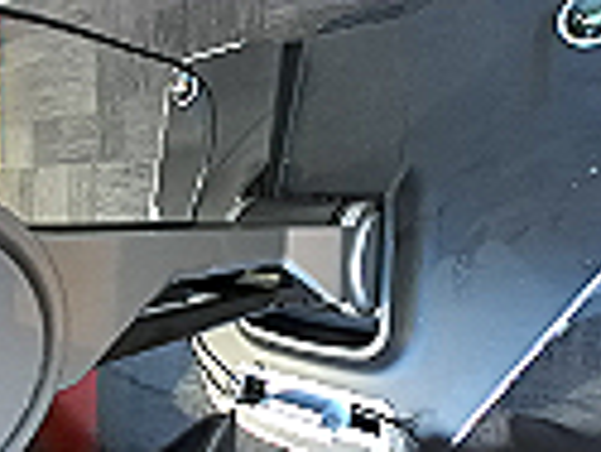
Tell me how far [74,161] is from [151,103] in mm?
372

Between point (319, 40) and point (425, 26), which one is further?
point (319, 40)

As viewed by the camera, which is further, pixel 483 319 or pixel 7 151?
pixel 7 151

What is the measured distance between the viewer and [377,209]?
17.92 inches

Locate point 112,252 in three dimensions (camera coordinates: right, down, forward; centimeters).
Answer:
(-9.8, 1.4, 22.0)

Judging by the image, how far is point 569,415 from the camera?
2.126ft

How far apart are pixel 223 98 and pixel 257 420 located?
46.8 centimetres

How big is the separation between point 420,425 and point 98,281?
15.14 inches

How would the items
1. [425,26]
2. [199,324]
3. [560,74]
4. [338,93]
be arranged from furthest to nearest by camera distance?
[338,93], [425,26], [560,74], [199,324]

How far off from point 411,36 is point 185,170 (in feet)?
1.272

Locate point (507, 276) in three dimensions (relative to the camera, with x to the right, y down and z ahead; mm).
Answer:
(210, 51, 424)

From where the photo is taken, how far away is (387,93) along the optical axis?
0.551 meters

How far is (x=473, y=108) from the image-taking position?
459 millimetres

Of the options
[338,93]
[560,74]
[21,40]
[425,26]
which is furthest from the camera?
[21,40]

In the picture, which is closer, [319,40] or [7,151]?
[319,40]

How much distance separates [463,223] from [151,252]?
336 mm

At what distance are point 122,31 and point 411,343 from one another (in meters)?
1.154

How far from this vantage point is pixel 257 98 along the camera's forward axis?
2.029 feet

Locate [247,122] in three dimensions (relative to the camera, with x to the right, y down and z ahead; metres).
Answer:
(-0.078, -0.153, 0.622)

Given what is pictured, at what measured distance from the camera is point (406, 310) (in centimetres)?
47.2

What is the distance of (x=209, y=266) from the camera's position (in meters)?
0.278

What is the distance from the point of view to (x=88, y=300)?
0.210 meters

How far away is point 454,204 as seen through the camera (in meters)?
0.459
